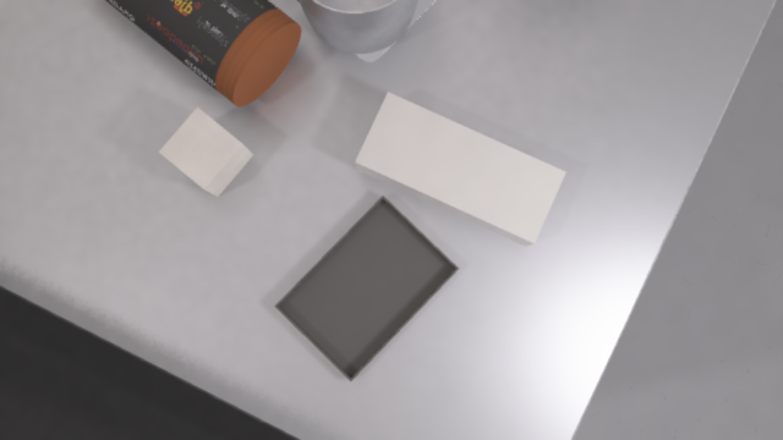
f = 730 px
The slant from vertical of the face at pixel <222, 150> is 90°.
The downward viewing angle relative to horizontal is 85°.
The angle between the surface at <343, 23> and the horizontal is 89°.
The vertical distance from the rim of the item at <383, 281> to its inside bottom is 1 centimeter.
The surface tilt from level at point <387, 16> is 90°.
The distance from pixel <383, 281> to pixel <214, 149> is 14 centimeters.
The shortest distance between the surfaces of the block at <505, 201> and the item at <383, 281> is 1 centimeter.
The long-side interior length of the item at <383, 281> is 10 centimeters.
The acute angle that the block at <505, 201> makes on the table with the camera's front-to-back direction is 67°.
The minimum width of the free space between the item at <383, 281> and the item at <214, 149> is 8 centimeters.
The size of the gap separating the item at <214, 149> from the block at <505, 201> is 7 centimeters.
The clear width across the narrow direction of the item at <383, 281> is 7 centimeters.
